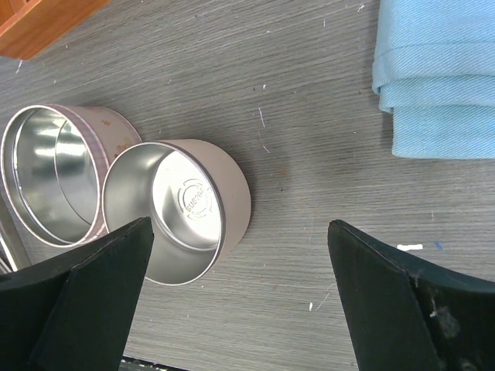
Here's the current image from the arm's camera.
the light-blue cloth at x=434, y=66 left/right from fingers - right 105mm
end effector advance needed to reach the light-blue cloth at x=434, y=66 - 72mm
